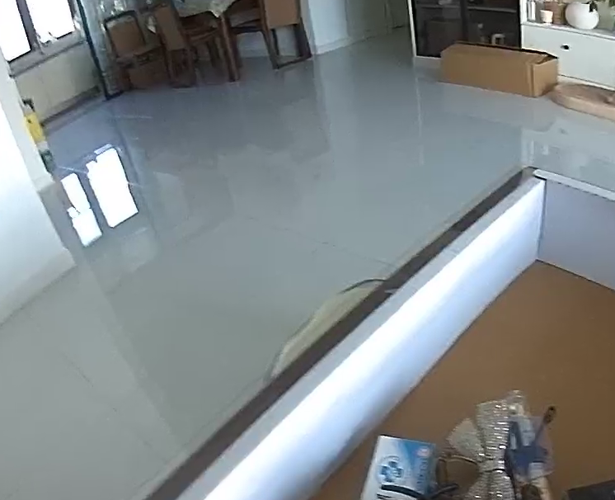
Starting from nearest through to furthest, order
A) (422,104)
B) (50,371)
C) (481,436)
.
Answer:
(481,436) → (50,371) → (422,104)

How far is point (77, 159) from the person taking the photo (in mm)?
3289

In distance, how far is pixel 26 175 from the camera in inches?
66.65

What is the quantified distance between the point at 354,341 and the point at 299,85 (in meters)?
3.435

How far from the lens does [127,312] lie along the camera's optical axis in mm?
1564

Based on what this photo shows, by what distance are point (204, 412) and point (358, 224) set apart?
0.860 m

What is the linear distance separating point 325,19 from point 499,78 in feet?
6.811

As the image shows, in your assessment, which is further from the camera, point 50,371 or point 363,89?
point 363,89

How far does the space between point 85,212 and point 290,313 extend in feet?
5.001

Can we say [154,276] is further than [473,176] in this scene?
No

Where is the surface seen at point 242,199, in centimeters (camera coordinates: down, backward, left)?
(-21.4, -208.0, 26.4)

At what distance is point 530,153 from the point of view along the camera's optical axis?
6.674ft

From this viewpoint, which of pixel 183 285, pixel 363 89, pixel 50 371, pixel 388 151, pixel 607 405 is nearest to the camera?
pixel 607 405

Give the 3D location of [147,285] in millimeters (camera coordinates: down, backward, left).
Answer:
(97, -1678, 545)

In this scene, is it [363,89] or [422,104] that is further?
[363,89]

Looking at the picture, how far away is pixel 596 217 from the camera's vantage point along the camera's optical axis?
0.437 meters

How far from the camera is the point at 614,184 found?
5.726 feet

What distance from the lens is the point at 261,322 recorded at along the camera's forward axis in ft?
4.559

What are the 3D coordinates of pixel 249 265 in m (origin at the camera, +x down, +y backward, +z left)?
(0.045, -1.644, 0.187)

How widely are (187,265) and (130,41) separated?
3.830m

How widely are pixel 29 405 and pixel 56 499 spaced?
1.287 ft

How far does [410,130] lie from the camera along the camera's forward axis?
7.931 ft

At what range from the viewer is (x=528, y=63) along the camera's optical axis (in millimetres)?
2533
